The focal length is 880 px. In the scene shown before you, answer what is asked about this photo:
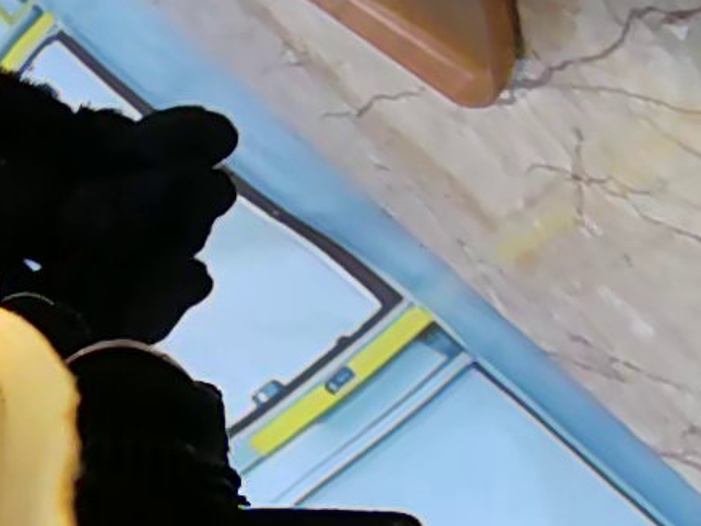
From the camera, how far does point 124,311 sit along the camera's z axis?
206 mm

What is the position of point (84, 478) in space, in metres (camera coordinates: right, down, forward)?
(-0.023, 0.018, 0.072)

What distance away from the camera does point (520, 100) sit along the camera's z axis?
1.234ft

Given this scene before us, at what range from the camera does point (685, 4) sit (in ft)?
0.88

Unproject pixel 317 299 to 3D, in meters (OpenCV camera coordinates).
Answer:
(-0.025, 0.026, 0.621)

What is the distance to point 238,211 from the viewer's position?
685 mm

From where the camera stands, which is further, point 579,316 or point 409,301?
point 409,301

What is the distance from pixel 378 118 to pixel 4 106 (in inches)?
12.83

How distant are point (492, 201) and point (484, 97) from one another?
0.12 meters

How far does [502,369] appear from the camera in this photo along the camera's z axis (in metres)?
0.56

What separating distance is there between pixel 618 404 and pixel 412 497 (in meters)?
0.12

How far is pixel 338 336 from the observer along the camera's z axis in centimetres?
60.0

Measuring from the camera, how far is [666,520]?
49.6cm

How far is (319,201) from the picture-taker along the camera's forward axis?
66.7 cm

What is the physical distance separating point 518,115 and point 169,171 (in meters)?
0.20

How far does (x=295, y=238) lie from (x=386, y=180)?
0.09m

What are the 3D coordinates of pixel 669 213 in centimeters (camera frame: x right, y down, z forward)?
(10.3, -1.4, 33.9)

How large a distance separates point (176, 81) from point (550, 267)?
0.44 metres

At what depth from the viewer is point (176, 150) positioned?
0.22m
